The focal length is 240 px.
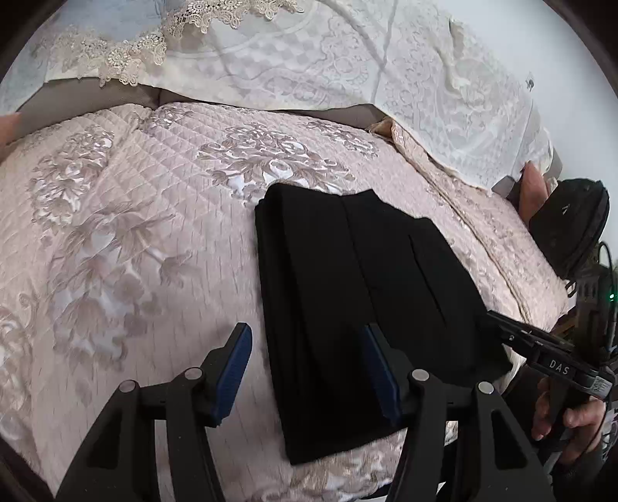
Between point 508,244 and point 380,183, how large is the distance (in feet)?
1.393

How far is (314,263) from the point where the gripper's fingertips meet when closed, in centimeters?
4.7

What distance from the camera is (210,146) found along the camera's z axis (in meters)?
0.266

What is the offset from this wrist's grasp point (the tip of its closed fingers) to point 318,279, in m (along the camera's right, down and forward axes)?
(0.009, -0.026, 0.023)

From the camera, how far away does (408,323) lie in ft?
0.499

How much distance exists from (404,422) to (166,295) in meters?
0.148

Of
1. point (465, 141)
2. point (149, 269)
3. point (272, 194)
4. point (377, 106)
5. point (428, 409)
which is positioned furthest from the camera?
point (465, 141)

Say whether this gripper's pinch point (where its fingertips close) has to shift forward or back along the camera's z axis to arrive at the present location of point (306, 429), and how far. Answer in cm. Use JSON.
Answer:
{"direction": "back", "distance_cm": 2.4}

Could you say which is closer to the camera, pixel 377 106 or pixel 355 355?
pixel 355 355

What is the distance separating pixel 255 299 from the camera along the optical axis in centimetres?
15.5

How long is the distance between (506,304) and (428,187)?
255 mm

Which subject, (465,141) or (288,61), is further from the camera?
(465,141)

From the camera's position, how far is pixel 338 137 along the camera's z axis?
40.6 centimetres

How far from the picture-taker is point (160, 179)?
0.207m

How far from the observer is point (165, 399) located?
6.3cm

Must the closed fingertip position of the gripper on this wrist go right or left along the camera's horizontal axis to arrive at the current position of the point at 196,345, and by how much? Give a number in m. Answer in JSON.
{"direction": "left", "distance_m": 0.063}

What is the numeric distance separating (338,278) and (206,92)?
46.4cm

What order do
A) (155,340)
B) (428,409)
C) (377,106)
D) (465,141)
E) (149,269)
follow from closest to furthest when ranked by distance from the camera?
(428,409) → (155,340) → (149,269) → (377,106) → (465,141)

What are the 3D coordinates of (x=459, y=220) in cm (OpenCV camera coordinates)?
(27.5, -8.0, 35.2)

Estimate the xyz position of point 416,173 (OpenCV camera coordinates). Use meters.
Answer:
(0.227, -0.186, 0.418)

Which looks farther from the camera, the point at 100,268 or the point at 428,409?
the point at 100,268

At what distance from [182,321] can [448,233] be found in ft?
1.129

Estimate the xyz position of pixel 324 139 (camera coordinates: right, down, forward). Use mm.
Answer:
(34, -218, 372)

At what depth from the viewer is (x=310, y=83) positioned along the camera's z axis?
387 mm

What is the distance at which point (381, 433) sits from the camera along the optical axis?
11.3 cm

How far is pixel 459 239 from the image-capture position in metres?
0.302

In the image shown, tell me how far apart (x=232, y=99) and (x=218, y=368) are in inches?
19.18
